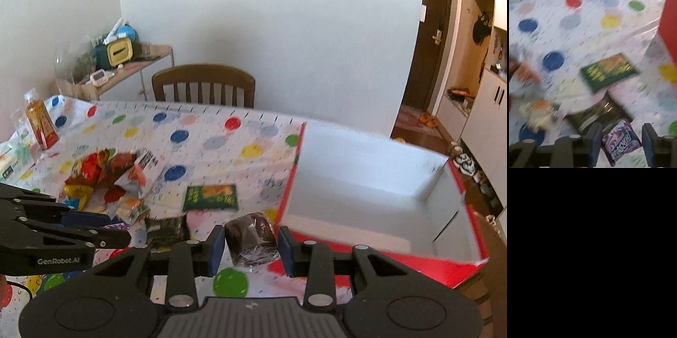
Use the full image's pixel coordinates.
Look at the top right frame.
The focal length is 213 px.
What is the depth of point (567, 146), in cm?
9.3
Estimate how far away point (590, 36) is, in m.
0.40
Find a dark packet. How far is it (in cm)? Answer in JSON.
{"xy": [599, 114], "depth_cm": 26.4}
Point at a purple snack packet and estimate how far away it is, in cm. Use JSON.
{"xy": [621, 141], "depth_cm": 14.4}
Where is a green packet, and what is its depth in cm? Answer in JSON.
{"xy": [609, 71], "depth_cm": 33.3}
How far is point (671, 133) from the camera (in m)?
0.28
